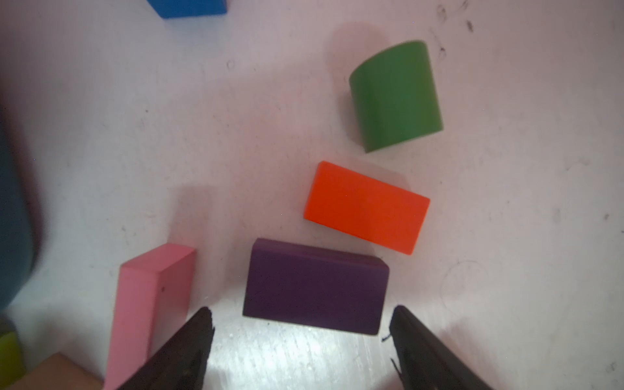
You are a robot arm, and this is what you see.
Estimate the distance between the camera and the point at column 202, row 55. around 0.102 metres
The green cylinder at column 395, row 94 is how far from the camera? around 0.078 metres
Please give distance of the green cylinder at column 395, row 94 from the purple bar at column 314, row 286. around 0.080 metres
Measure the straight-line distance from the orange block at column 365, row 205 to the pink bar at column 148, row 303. around 0.091 metres
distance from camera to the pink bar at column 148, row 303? around 0.079 metres
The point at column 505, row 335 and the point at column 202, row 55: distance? around 0.201 metres
